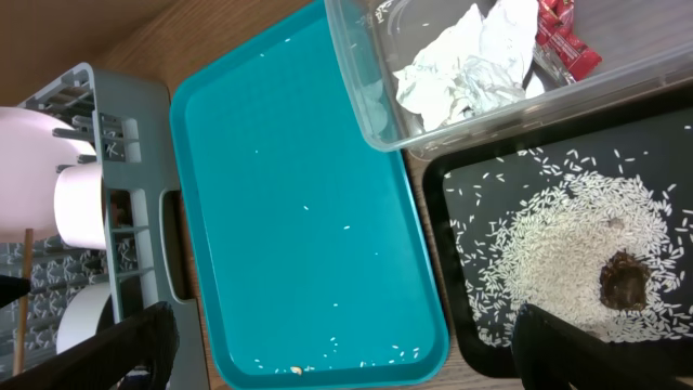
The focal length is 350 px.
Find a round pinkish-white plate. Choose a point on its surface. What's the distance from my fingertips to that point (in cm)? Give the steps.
Where the fingertips would meet: pixel (342, 322), depth ≈ 9.5 cm
Round pinkish-white plate: pixel (35, 152), depth ≈ 49.3 cm
Forward = object depth - fingertip depth = 49.3 - 9.5 = 39.8 cm
Right of the fingertips ≈ -43.6 cm
Down from the fingertips ≈ -9.3 cm
Distance = sqrt(forward^2 + right^2 + down^2) = sqrt(39.8^2 + (-43.6)^2 + (-9.3)^2) = 59.8 cm
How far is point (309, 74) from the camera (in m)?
0.401
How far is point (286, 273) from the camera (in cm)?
40.9
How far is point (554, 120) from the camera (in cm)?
28.3
